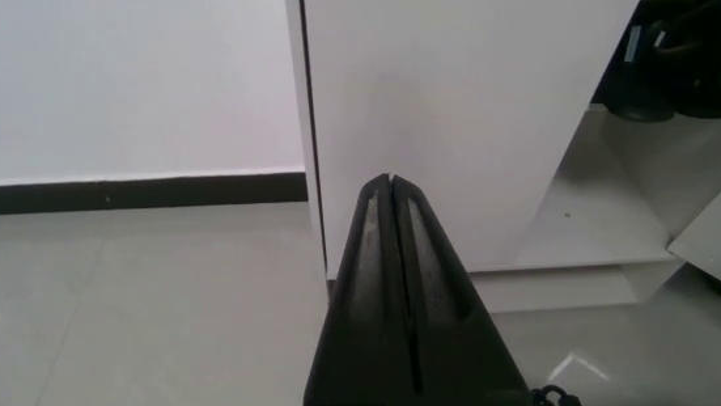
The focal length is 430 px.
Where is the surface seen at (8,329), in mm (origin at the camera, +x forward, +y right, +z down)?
(668, -573, 205)

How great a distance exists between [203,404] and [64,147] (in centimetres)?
49.2

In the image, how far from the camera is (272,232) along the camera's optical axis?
0.793 metres

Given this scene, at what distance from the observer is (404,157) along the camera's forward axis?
0.425 m

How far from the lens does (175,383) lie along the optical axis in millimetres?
627

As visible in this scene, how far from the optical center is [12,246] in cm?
75.9

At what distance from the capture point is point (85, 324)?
2.223 ft

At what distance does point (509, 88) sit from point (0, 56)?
2.297 feet

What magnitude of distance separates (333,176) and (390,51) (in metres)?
0.143

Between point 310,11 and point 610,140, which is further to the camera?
point 610,140

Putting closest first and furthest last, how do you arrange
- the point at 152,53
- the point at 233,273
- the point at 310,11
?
the point at 310,11
the point at 152,53
the point at 233,273

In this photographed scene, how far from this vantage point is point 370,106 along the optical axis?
14.86 inches

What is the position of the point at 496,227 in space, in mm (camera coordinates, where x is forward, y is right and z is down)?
(525, 166, 30)

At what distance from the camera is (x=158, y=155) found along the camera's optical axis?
74.6 centimetres

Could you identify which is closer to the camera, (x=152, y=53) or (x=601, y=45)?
(x=601, y=45)

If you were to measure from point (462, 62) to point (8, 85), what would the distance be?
0.683 metres

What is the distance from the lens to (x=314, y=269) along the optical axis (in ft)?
2.451

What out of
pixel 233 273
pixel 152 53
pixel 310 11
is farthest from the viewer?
pixel 233 273

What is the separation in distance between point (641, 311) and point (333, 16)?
2.416 ft

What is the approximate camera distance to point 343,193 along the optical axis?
1.488 feet

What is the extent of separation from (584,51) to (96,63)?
2.109 feet

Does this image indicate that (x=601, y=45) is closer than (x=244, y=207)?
Yes

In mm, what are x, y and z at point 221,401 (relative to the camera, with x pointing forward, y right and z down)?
(614, -205, 292)
